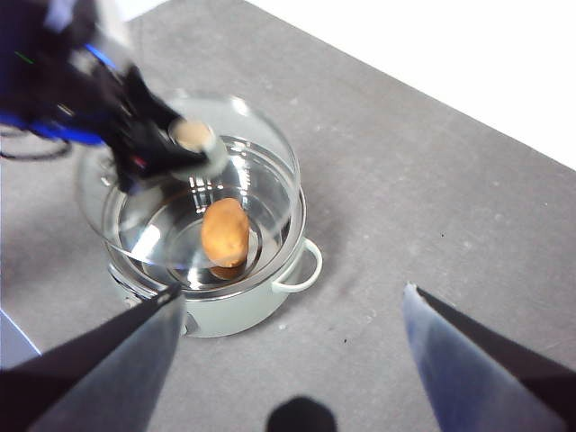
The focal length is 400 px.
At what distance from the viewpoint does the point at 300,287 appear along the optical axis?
0.450m

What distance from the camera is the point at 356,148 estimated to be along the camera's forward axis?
0.732m

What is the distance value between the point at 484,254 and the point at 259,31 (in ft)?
2.175

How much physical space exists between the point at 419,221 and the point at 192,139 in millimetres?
405

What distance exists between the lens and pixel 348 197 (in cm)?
67.2

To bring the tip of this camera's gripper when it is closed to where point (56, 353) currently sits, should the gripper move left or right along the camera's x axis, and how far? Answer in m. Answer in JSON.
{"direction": "left", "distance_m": 0.049}

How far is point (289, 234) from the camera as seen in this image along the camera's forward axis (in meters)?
0.470

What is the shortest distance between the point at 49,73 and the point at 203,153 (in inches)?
5.96

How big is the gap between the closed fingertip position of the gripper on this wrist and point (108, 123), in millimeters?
272

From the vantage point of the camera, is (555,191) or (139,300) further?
(555,191)

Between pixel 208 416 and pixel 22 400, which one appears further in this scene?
pixel 208 416

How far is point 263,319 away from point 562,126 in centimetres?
60.6

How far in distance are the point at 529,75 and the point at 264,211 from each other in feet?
1.669

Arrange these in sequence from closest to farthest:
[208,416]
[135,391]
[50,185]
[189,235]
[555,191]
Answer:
[135,391], [208,416], [189,235], [50,185], [555,191]

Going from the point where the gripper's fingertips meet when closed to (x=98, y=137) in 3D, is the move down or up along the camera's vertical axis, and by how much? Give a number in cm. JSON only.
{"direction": "up", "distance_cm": 9.1}

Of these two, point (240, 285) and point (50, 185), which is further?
point (50, 185)

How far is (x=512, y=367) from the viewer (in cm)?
8.1

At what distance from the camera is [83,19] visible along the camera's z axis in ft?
0.954

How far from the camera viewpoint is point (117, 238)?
0.471m

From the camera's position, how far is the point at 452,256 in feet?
2.042

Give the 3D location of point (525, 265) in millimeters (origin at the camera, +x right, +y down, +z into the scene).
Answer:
(350, 78, 620)

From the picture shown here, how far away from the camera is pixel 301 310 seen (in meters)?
0.559

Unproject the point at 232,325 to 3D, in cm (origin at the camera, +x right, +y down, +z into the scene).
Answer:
(-7.5, 13.2, 48.5)

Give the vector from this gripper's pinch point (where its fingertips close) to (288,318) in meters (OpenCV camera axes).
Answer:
(-0.009, 0.115, 0.418)

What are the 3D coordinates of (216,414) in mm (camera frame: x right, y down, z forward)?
(-93, 235, 480)

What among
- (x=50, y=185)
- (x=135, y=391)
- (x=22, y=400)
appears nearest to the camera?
(x=22, y=400)

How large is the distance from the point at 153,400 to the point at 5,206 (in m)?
0.648
